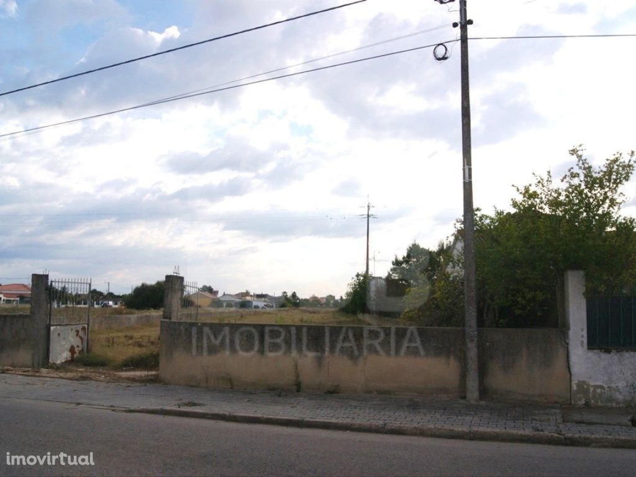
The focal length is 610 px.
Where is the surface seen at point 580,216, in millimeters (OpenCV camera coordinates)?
(4472, -376, 10352)

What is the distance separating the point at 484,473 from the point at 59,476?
4.51 m

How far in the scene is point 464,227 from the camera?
10836 mm

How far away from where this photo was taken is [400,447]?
7.89 meters

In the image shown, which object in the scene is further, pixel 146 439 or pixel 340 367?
pixel 340 367

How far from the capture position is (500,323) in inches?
507

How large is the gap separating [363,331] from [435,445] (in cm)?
377

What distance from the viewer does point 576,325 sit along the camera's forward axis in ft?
34.4

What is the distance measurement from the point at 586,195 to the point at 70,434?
886cm

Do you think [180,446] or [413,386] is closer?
[180,446]

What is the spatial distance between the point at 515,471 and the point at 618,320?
492cm

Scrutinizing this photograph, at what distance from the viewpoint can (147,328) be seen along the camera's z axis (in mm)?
31672

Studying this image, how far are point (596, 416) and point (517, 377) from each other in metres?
1.47

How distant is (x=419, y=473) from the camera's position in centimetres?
657

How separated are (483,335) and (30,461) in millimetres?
7530

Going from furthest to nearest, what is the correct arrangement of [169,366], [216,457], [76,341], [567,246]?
[76,341] → [169,366] → [567,246] → [216,457]

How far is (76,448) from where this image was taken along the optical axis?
24.2 feet

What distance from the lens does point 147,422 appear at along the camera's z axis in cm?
934

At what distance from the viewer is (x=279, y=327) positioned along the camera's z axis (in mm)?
12172

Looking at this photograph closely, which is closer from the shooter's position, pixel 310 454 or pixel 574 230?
pixel 310 454

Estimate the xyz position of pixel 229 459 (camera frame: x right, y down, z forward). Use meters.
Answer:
(-1.03, 2.57, 7.07)

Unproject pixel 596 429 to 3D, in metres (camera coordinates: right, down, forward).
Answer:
(4.02, 2.76, 8.77)

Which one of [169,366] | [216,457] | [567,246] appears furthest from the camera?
[169,366]
